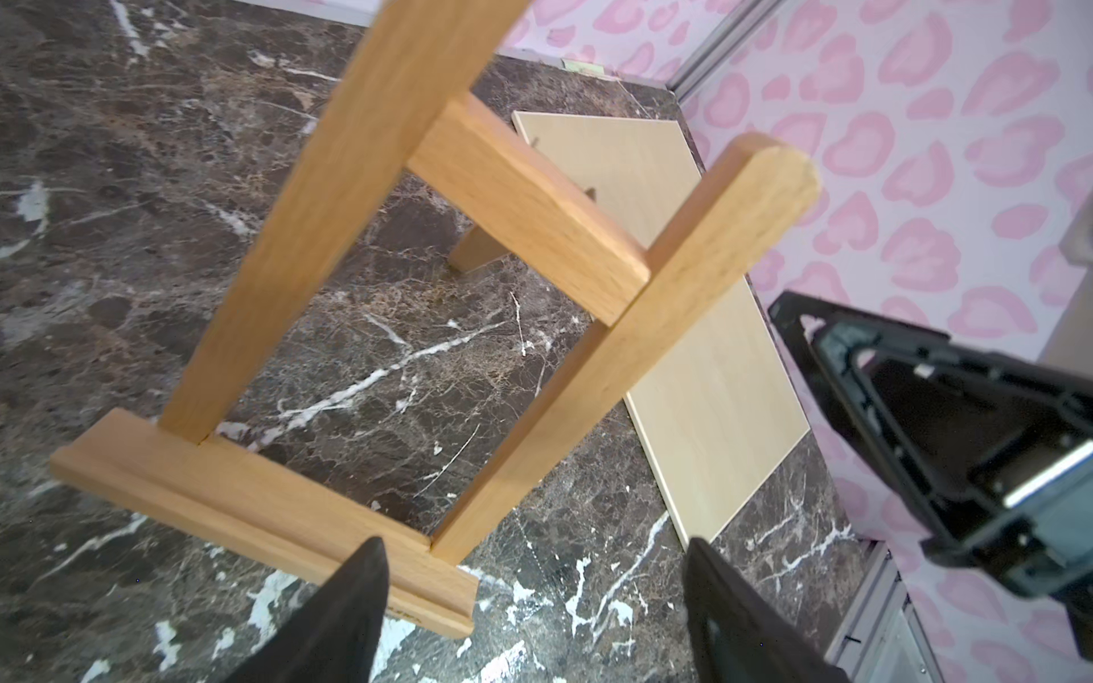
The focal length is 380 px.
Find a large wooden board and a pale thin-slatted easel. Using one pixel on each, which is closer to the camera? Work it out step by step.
Large wooden board: pixel (715, 408), depth: about 43.2 cm
Pale thin-slatted easel: pixel (404, 117), depth: about 9.6 cm
Depths: 9.6 < 43.2
Answer: pale thin-slatted easel
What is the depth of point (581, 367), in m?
0.13
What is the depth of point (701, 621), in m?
0.09
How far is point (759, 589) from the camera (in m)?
0.40
